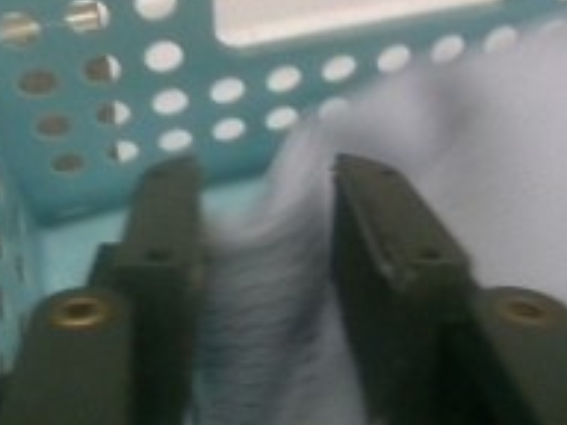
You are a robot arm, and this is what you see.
In this image, the depth of the point at [361, 87] is roughly 178 millimetres.
In this image, the depth of the point at [530, 311] is roughly 76 millimetres.
In this image, the depth of the point at [282, 343] is roughly 100 millimetres.
In this image, the depth of the point at [155, 349] is roughly 76 millimetres.
In this image, the depth of the point at [255, 151] is roughly 187 millimetres.
In this image, the depth of the point at [110, 45] is roughly 143 millimetres.
The scene depth at the point at [261, 352] is 99 millimetres.
The Euclidean distance from the point at [361, 87] to the point at [155, 349] measures 119 millimetres.
